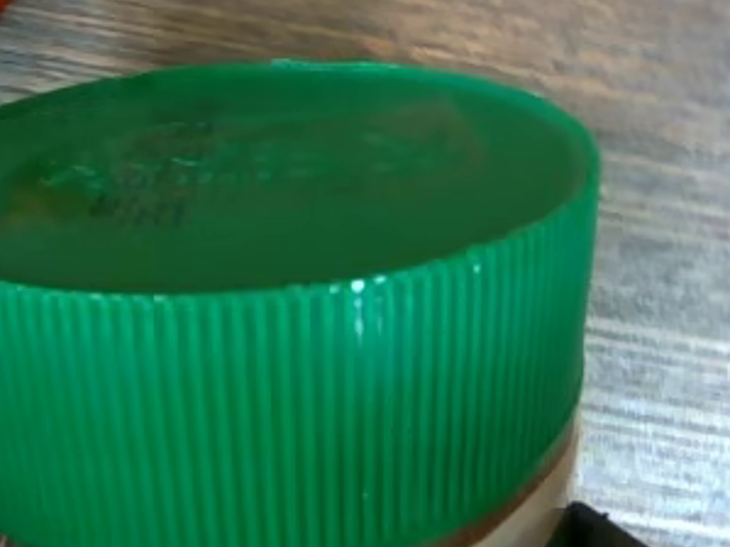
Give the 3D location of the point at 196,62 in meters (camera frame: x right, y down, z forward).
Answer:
(-0.023, -0.028, 0.103)

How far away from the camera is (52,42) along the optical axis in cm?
10.1

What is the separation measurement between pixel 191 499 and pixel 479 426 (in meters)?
0.023

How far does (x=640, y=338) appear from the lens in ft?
0.415

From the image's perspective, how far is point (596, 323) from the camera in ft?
0.409

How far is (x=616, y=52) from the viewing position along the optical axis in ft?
0.348

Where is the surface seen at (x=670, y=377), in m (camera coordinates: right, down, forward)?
(0.047, 0.016, 0.130)

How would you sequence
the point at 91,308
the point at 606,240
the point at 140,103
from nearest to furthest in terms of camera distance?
the point at 91,308 → the point at 140,103 → the point at 606,240

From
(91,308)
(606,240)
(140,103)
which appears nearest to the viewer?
(91,308)

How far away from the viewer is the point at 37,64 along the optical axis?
4.01 inches

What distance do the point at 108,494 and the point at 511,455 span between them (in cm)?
3.3

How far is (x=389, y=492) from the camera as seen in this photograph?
0.201 ft

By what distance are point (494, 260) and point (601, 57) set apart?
59mm

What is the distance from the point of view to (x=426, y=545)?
0.065 metres

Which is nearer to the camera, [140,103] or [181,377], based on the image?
[181,377]

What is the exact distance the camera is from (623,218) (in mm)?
117

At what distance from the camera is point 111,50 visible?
0.102 m

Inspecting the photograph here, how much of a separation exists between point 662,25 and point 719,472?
7.6 centimetres

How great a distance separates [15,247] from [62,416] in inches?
0.52

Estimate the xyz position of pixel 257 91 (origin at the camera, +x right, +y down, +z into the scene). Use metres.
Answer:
(-0.013, -0.022, 0.094)

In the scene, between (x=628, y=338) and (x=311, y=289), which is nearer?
(x=311, y=289)

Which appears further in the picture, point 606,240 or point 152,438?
point 606,240
